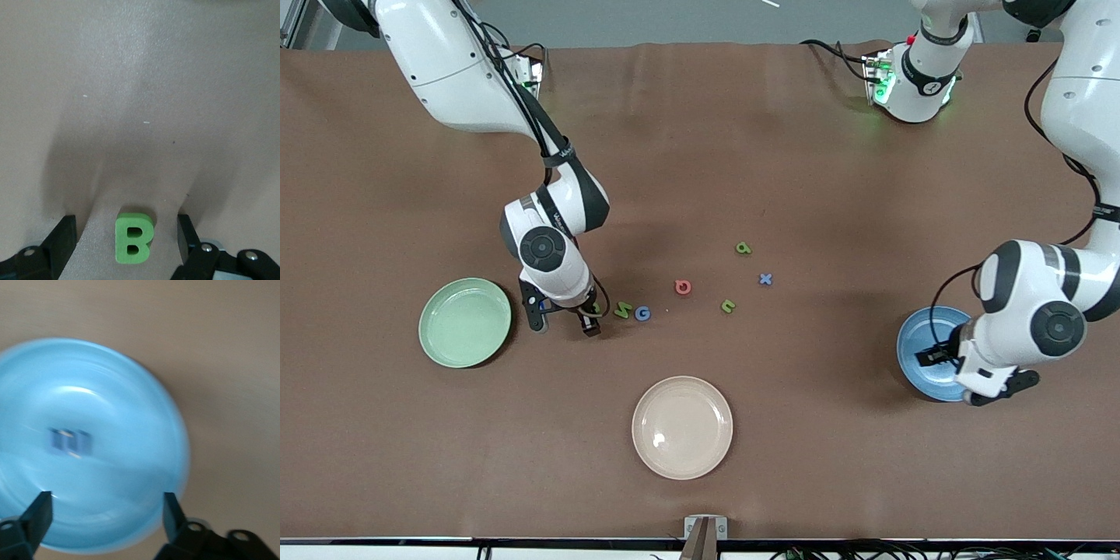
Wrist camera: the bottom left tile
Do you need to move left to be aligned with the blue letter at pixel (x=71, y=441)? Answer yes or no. Yes.
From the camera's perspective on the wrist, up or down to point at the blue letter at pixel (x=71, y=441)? Up.
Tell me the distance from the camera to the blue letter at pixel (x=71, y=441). 212 millimetres.
